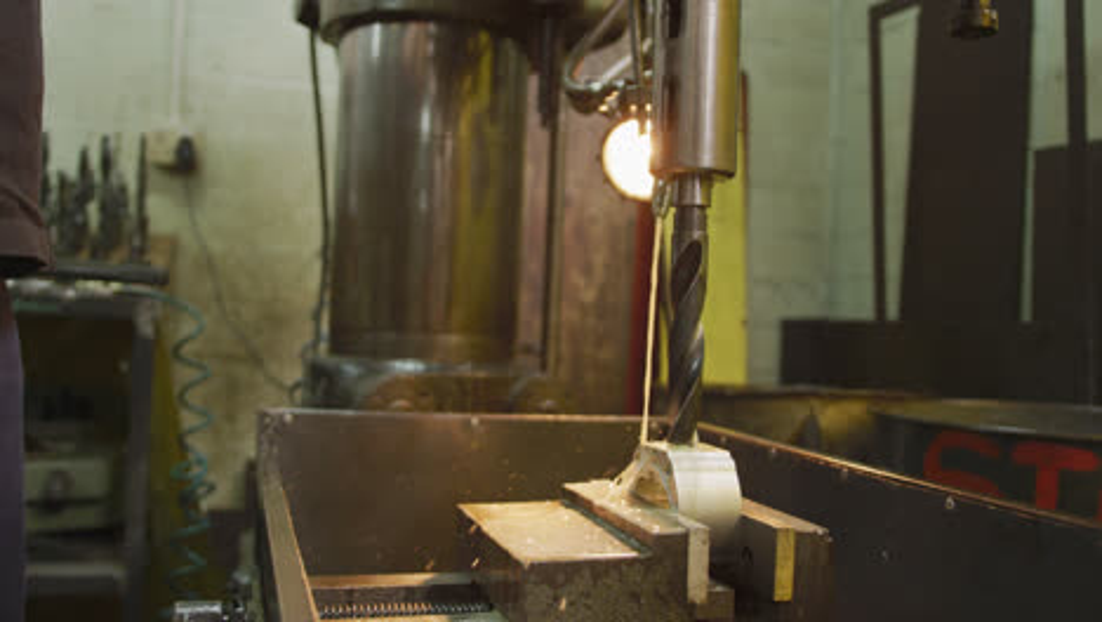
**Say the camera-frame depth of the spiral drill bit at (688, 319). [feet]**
3.2

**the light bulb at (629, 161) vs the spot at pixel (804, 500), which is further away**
light bulb at (629, 161)

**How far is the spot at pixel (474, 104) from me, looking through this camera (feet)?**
5.1

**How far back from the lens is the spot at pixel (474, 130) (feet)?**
5.1

